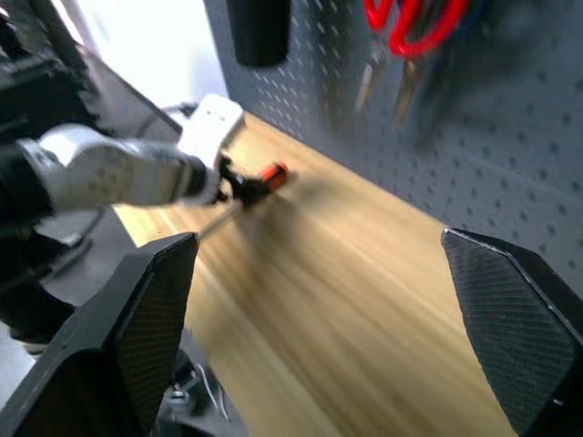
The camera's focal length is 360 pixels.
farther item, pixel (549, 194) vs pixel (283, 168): pixel (283, 168)
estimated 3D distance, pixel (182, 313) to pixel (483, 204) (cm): 38.8
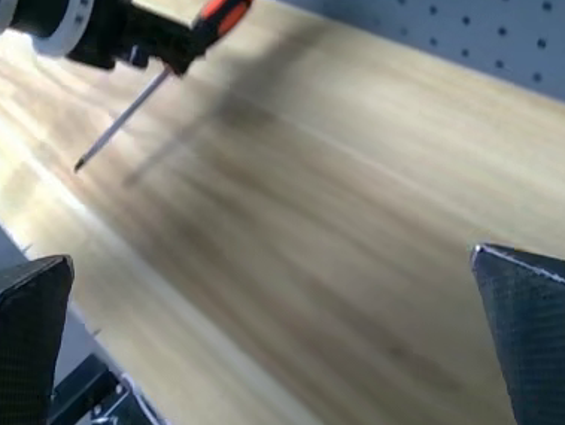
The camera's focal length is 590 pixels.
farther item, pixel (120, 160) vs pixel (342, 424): pixel (120, 160)
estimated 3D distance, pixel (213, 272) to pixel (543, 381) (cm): 29.1
